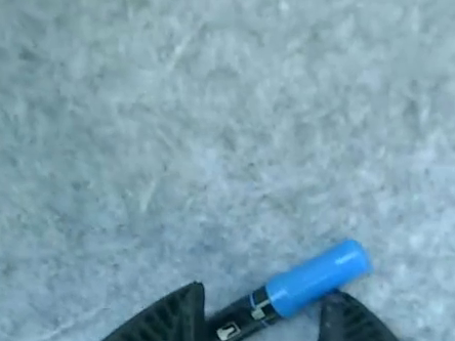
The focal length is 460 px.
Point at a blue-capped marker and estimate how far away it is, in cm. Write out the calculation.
Pixel: (301, 286)
Opposite edges: (207, 335), (365, 253)
Apparent span = √((365 - 207)² + (335 - 253)²) = 178 px
True span ≈ 4.9 cm
Depth = focal length · true span / apparent span = 460 · 4.9 / 178 = 12.7 cm
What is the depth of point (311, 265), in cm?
11.9
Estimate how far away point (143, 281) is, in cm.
13.4
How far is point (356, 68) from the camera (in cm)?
10.9
